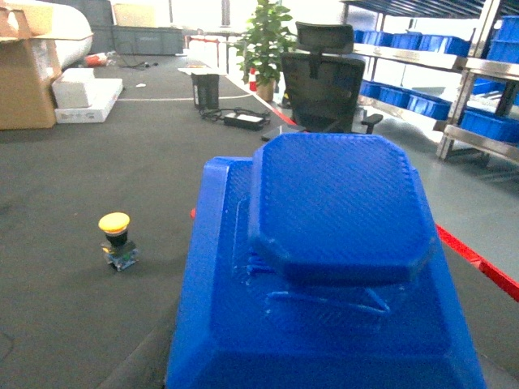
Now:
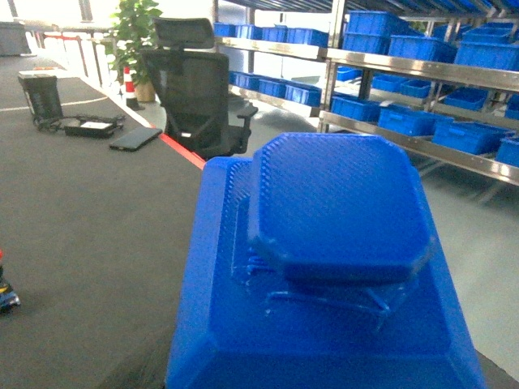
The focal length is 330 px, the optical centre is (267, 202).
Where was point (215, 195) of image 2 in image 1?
moved
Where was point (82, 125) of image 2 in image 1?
[238, 117]
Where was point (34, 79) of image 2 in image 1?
[204, 76]
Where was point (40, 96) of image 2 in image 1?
[205, 89]
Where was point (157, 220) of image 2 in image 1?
hidden
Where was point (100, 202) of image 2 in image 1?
hidden
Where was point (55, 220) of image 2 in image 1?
hidden
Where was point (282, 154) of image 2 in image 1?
moved
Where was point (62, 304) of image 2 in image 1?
hidden
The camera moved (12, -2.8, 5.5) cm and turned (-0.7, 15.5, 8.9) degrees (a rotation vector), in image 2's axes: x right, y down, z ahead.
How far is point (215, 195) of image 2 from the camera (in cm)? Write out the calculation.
Same point in image 1: it moved, so can't triangulate
Depth by eye ≈ 7.3 cm
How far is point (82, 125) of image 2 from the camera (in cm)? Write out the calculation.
Same point in image 1: (238, 117)
Lens distortion: small
Without the rotation = (238, 117) rotated by (0.7, -15.5, -8.9) degrees = (129, 120)
Disparity in x = 129 - 82 = 47 px
Pixels from centre = 129 - 267 = -138 px
Depth = (focal length · move right - pixels from centre · move ahead) / disparity = (330 · 12 - (-138) · 5.5) / 47 = (3960 - (-759)) / 47 = 4719 / 47 = 100.4 cm
